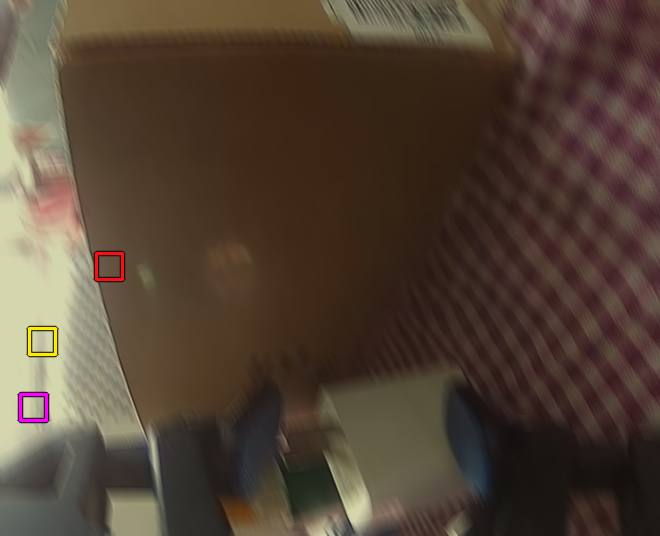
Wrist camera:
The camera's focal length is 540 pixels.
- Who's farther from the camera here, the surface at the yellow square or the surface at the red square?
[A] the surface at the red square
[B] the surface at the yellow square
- [B] the surface at the yellow square
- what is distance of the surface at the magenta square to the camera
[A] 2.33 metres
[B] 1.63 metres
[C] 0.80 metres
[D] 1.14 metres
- [B] 1.63 metres
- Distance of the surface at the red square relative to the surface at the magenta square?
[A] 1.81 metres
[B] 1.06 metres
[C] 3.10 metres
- [A] 1.81 metres
